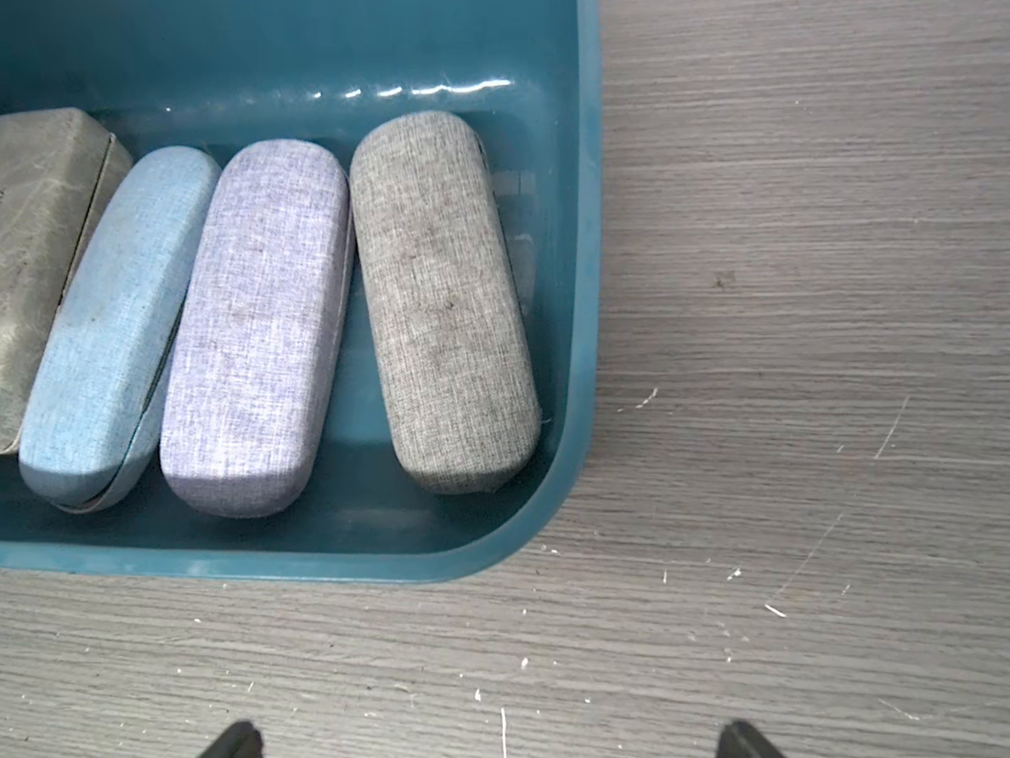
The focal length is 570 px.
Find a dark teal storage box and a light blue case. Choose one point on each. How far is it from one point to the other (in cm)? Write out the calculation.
Dark teal storage box: at (219, 44), depth ≈ 27.9 cm
Light blue case: at (95, 409), depth ≈ 22.1 cm
Difference in the image plane ≈ 16.8 cm
Depth difference = 27.9 - 22.1 = 5.8 cm
Distance = √(difference in the image plane² + depth difference²) = √(16.8² + 5.8²) = 17.8 cm
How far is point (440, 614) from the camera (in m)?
0.229
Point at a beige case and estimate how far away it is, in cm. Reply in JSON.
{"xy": [44, 172], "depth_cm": 25.7}
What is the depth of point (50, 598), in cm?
26.3
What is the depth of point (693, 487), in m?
0.225
